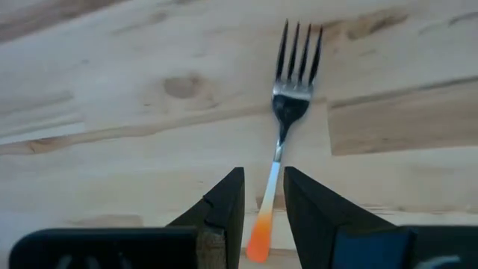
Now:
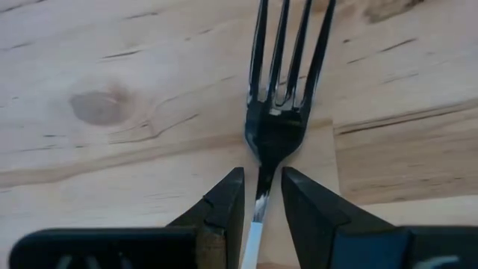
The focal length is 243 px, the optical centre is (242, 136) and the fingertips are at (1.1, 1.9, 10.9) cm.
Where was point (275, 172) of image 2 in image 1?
[289, 128]
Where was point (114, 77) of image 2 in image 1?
[193, 68]
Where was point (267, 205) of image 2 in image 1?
[283, 151]
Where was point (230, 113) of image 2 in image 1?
[263, 92]
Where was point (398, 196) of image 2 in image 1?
[368, 149]
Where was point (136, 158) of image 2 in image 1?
[201, 120]
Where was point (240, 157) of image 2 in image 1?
[268, 119]
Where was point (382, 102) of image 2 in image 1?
[358, 88]
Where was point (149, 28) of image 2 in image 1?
[217, 39]
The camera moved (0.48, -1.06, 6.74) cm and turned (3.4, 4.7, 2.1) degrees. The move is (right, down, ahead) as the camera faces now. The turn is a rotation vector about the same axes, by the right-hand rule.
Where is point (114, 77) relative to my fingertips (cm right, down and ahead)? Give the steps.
Same point in image 1: (193, 68)
Lens distortion: small
Without the rotation = (193, 68) rotated by (-3.4, -4.7, -2.1) degrees = (171, 84)
Shift in x = 171 − 114 = 57 px
Pixels from centre = 171 − 242 = -71 px
Depth = (focal length × move right − pixels from centre × move ahead) / shift = (243 × 0.48 − (-71) × 6.74) / 57 = (116.64 − (-478.54)) / 57 = 595.18 / 57 = 10.4 cm
Right of the camera = (x − centre x) × depth / focal length = (114 − 242) × 10.4 / 243 = -5.5 cm
Down from the camera = (y − centre y) × depth / focal length = (77 − 136) × 10.4 / 243 = -2.5 cm
From the fingertips = (right, down, depth) − fingertips = (-5.5, -2.5, 10.4) − (1.1, 1.9, 10.9) = (-6.6, -4.4, -0.5) cm
Would closing now pinch that exact spot? no
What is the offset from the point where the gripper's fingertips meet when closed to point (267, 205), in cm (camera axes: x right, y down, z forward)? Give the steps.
Same point in image 1: (283, 151)
Lens distortion: small
Without the rotation = (283, 151) rotated by (-3.4, -4.7, -2.1) degrees = (264, 164)
Shift in y = 164 − 205 = -41 px
Pixels from centre = 164 − 136 = 28 px
Depth = (focal length × move down − pixels from centre × move ahead) / shift = (243 × (-1.06) − 28 × 6.74) / (-41) = (-257.58 − 188.72) / (-41) = -446.3 / (-41) = 10.9 cm
Right of the camera = (x − centre x) × depth / focal length = (267 − 242) × 10.9 / 243 = 1.1 cm
Down from the camera = (y − centre y) × depth / focal length = (205 − 136) × 10.9 / 243 = 3.1 cm
From the fingertips = (right, down, depth) − fingertips = (1.1, 3.1, 10.9) − (1.1, 1.9, 10.9) = (0.0, 1.2, 0.0) cm
Would closing now pinch that exact spot? maybe
